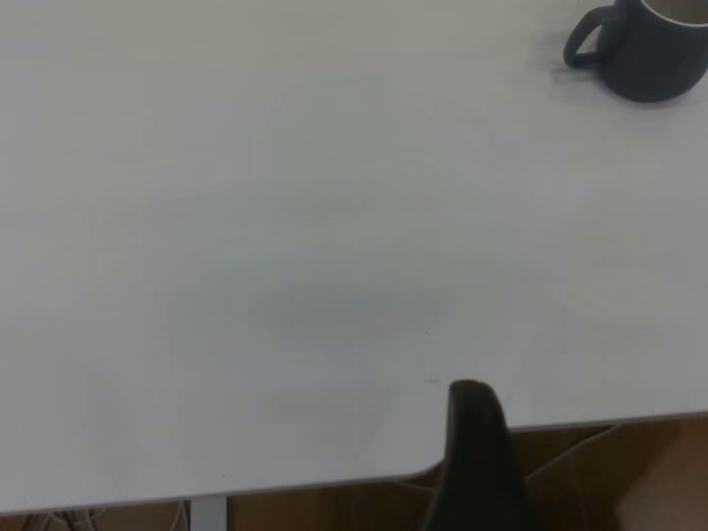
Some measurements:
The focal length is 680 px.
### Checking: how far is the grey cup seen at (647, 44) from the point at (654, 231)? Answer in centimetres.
14.4cm

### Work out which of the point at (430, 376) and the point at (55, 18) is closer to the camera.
the point at (430, 376)

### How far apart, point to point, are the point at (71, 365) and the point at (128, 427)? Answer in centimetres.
6.2cm

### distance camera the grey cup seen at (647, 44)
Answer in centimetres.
52.6cm

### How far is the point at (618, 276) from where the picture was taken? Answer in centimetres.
50.4cm

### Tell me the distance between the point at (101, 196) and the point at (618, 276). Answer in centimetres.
39.6cm

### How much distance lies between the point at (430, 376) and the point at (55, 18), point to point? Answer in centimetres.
45.5cm

